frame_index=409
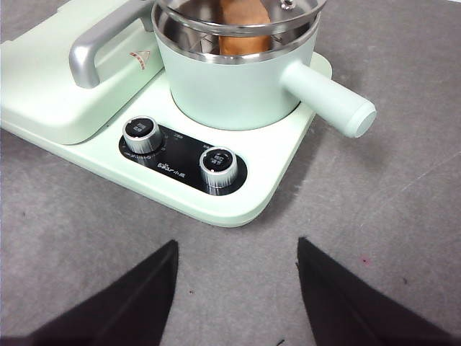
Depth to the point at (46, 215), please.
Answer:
339 millimeters
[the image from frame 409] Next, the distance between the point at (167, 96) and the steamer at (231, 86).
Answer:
107 millimeters
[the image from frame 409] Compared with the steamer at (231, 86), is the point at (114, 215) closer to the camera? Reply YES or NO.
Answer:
NO
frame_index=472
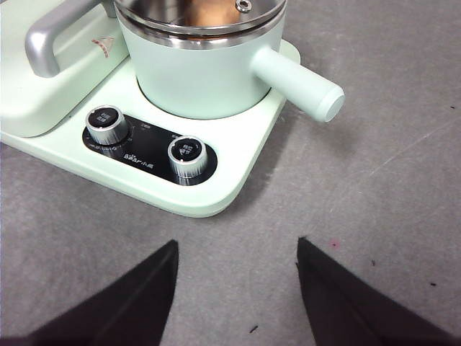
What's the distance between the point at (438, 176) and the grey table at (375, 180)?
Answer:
71 millimeters
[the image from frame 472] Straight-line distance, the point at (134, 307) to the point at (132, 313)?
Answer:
2 millimeters
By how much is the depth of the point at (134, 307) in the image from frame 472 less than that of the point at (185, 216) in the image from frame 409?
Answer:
252 millimeters
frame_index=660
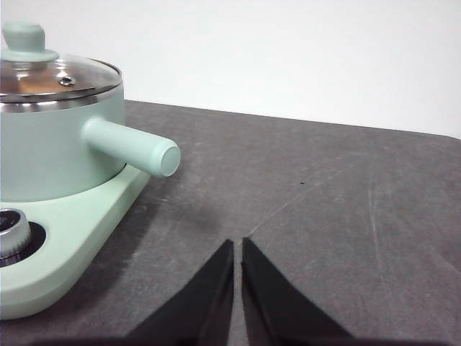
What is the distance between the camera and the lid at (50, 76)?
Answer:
267 millimeters
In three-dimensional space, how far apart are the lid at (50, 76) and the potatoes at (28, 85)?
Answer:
22 millimeters
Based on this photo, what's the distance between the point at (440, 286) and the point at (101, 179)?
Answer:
338 millimeters
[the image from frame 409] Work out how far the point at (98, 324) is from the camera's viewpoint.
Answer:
70 millimeters
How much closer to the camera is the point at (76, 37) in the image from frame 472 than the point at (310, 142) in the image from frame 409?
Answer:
61 millimeters
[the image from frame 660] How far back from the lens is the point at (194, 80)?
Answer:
707 millimeters
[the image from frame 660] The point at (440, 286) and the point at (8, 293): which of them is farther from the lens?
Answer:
the point at (440, 286)
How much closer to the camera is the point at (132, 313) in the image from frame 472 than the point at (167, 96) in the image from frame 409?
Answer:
280 millimeters
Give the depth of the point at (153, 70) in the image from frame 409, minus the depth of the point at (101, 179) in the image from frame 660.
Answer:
64 millimeters
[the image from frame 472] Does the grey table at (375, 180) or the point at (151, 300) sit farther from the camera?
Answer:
the grey table at (375, 180)
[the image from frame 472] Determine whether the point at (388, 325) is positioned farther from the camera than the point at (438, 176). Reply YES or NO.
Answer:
NO
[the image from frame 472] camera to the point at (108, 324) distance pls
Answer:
71 millimeters
